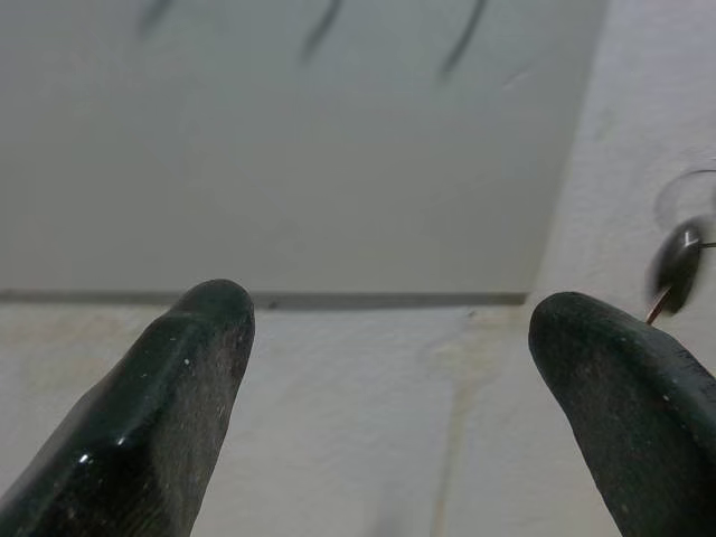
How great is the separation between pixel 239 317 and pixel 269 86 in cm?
11.8

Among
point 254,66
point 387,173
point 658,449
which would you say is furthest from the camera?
point 387,173

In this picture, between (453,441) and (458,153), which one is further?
(453,441)

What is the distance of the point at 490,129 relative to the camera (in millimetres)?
204

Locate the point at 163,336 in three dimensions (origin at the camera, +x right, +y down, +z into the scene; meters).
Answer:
(-0.030, 0.011, 0.069)

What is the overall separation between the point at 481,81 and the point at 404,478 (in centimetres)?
22.7

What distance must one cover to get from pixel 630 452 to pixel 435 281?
6.38 inches

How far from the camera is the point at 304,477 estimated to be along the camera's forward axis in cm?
25.9

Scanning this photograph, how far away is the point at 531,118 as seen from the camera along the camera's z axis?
207 mm

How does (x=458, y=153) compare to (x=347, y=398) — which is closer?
(x=458, y=153)

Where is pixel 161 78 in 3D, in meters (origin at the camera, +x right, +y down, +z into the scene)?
(-0.074, -0.070, 0.168)

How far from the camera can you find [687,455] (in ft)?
0.19

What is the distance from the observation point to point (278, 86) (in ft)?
0.58

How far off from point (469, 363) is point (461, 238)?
7.6 centimetres

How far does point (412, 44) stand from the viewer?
0.18 metres

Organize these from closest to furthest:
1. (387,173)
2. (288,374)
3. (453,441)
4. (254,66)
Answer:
(254,66) → (387,173) → (288,374) → (453,441)

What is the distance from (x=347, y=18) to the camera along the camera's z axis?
174 mm

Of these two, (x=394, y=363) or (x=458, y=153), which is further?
(x=394, y=363)

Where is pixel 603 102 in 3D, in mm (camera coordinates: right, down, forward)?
(114, -78, 213)

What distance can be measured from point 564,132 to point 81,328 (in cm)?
23.7

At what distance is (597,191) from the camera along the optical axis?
0.759 feet

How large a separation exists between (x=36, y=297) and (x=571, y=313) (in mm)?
203

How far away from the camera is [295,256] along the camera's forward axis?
20.6cm
